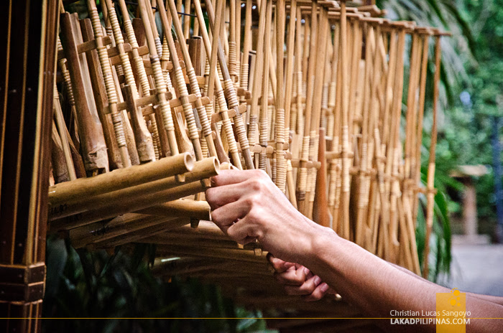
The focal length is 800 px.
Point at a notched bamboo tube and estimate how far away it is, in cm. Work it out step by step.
Location: (141, 197)
Edges: (51, 227), (218, 171)
Size in the image = √((218 − 51)² + (227 − 171)²) = 176 px
Physical size ≈ 19.0 cm
Distance from the camera = focal length × physical size ÷ size in the image = 800 × 19.0 ÷ 176 = 86.4 cm
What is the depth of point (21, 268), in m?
0.805
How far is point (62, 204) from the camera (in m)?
0.872
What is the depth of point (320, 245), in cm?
90.9
